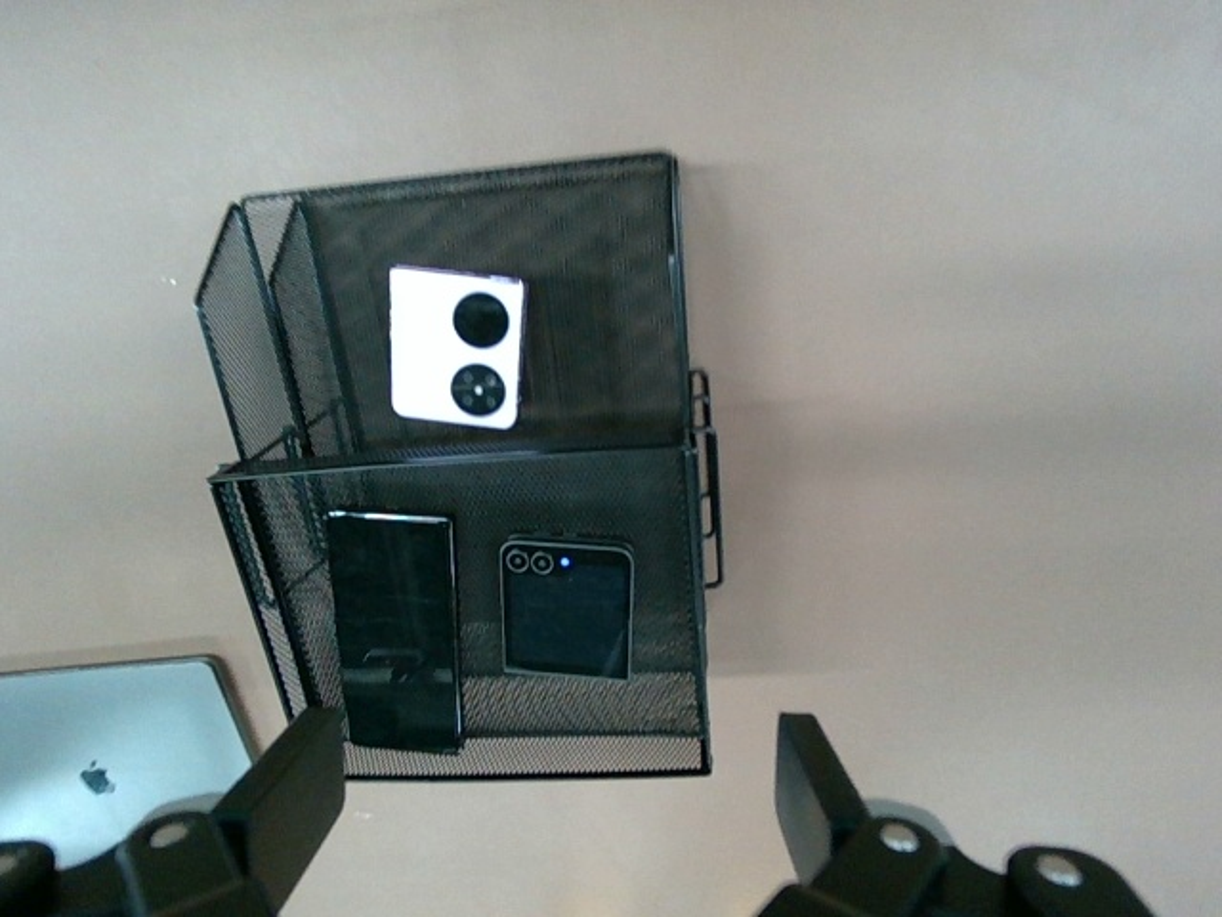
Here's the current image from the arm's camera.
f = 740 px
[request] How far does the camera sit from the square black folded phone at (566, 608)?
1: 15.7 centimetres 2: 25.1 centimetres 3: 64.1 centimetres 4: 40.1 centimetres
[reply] 4
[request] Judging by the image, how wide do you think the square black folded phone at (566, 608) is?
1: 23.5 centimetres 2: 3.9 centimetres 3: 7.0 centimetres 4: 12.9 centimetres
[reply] 3
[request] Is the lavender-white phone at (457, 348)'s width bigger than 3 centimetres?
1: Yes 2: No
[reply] 1
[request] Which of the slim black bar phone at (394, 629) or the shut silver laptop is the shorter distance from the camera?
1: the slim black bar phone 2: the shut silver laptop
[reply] 1
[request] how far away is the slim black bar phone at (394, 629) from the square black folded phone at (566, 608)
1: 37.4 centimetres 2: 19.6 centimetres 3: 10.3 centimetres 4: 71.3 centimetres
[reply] 3
